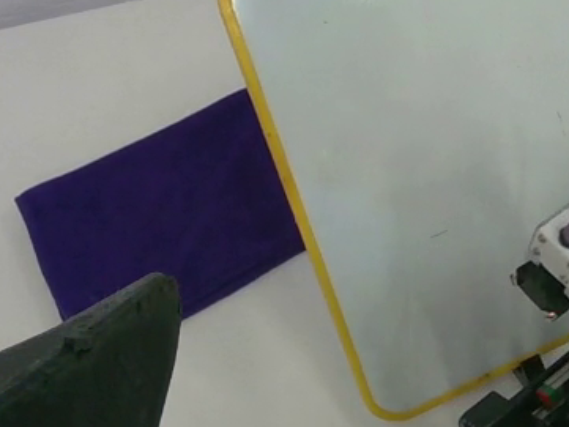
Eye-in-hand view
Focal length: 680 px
Check the photo: how much farther is the point at (445, 180) than the point at (81, 347)? Tell me briefly.
Close to 9.7 inches.
Give the depth of the point at (74, 341) relative to the camera. Tell me briefly.
4.3 inches, roughly.
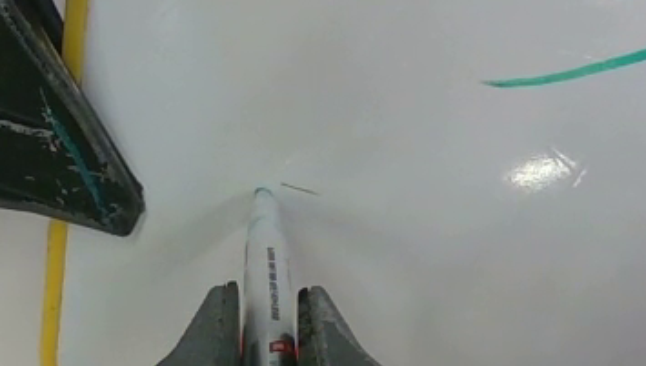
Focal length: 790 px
Give the depth of the point at (566, 274) relative to the camera. Tell me briefly.
8.5 inches, roughly.
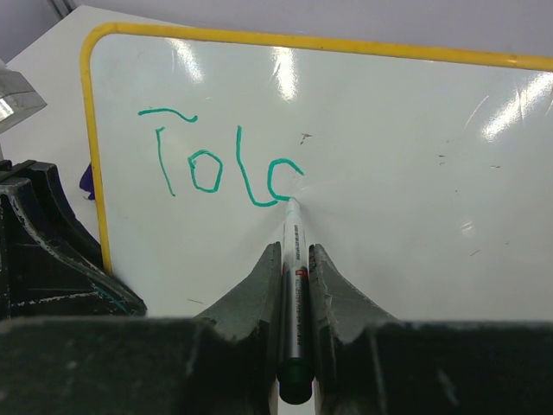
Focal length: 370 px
Give the depth of the point at (36, 238) relative to the camera. Tell me briefly.
9.2 inches, roughly.
